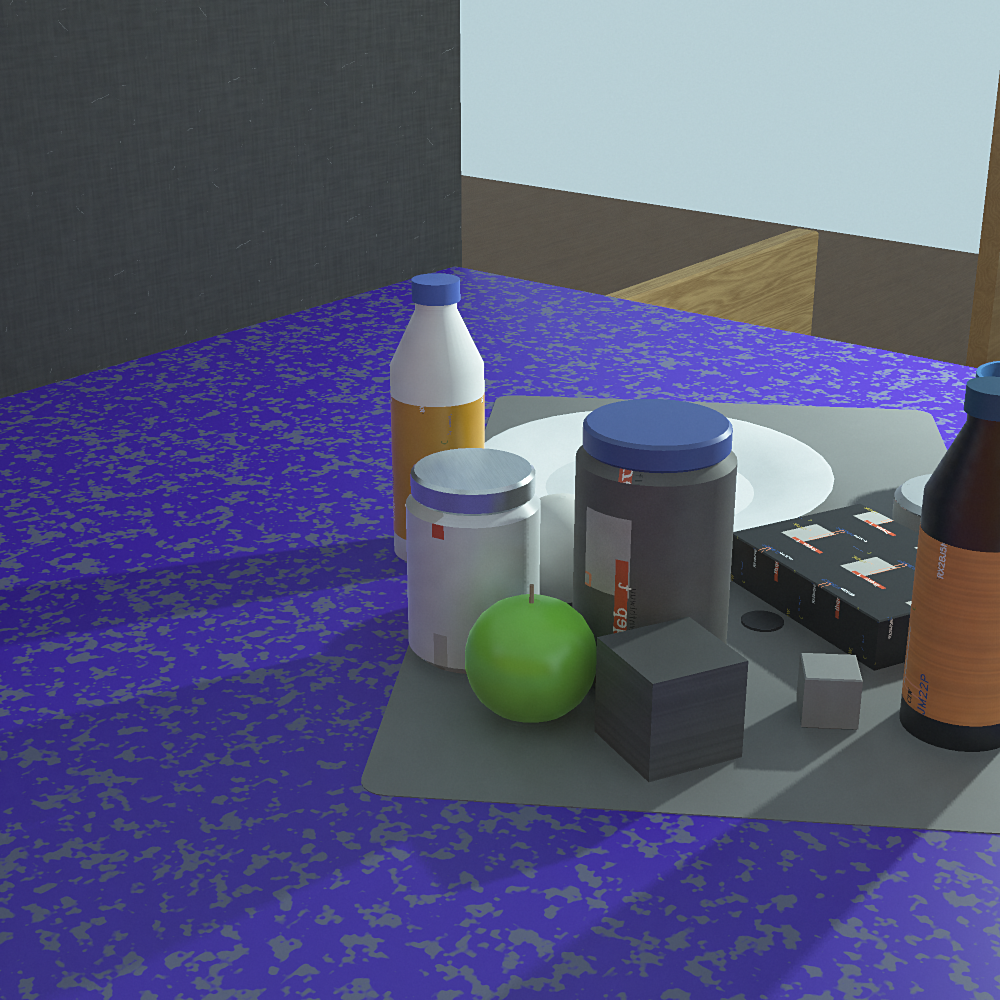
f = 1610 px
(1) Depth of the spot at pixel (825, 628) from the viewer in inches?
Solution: about 36.7 inches
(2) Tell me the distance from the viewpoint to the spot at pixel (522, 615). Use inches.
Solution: about 32.4 inches
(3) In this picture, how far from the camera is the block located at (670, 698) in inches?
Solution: about 30.7 inches
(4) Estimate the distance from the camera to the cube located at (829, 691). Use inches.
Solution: about 32.7 inches
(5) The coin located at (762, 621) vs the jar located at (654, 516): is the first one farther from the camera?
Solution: yes
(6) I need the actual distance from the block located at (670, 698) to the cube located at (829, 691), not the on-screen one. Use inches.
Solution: about 4.0 inches
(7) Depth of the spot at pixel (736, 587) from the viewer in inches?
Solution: about 39.4 inches
